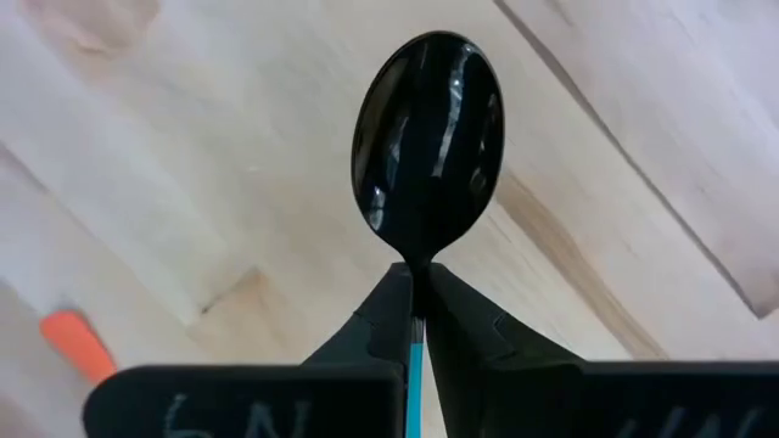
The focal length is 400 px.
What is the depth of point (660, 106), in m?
0.14
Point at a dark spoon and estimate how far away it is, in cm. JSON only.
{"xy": [429, 132], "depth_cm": 8.6}
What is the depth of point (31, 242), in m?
0.17
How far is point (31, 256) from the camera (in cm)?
16.7
